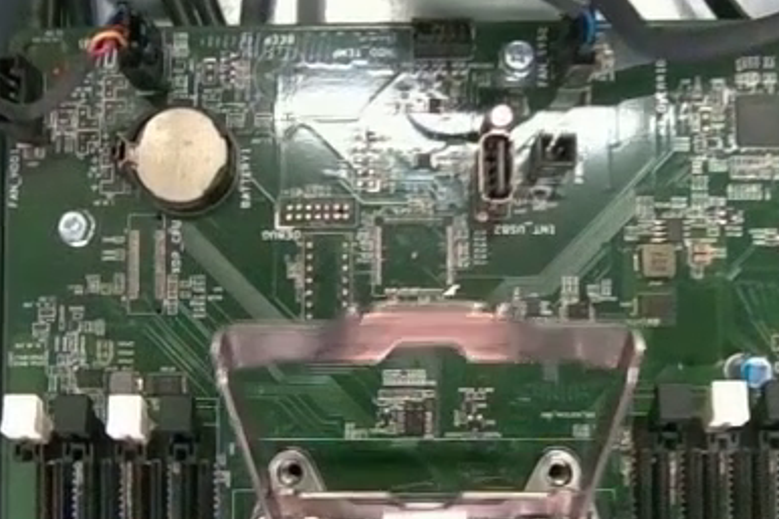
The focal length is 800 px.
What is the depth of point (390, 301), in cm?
16.9
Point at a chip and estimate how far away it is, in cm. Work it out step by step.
Position in the image: (761, 124)
Endpoints: (762, 93), (762, 148)
Apparent span = 148 - 93 = 55 px
True span ≈ 1.2 cm
Depth = focal length · true span / apparent span = 800 · 1.2 / 55 = 17.5 cm
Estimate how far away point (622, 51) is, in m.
0.17
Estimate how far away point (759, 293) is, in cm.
16.8
